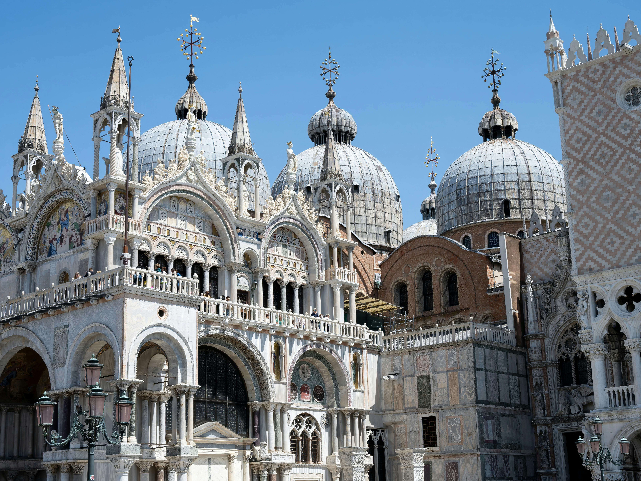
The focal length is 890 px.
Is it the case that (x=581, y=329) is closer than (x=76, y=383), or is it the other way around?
(x=76, y=383)

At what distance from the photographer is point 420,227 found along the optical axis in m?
63.4

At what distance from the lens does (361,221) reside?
178 ft

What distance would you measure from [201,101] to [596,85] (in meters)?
24.4

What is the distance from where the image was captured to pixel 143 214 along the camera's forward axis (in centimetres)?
2913

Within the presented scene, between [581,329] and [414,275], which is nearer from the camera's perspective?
[581,329]

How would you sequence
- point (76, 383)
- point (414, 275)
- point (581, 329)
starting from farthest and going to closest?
point (414, 275), point (581, 329), point (76, 383)

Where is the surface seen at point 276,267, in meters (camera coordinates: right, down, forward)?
(-1.68, 1.02, 33.60)

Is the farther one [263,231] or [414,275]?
[414,275]

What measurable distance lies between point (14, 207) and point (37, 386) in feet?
22.2

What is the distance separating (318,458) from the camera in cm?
3192

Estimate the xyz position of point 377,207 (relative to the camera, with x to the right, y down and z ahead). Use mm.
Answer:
(3520, -2054, 55054)

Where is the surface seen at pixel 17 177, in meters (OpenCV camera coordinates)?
(-11.47, -2.37, 33.38)

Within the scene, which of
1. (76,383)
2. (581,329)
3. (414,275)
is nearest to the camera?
(76,383)

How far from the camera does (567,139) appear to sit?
30103 mm

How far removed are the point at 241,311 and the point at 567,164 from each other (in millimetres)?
12007

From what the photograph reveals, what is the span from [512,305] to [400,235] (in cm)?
2159

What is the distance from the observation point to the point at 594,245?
94.3ft

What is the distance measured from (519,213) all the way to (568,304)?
14.9 metres

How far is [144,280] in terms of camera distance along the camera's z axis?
88.9 ft

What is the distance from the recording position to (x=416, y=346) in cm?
3387

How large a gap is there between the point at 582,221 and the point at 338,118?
30.5m

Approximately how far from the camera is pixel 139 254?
2961cm
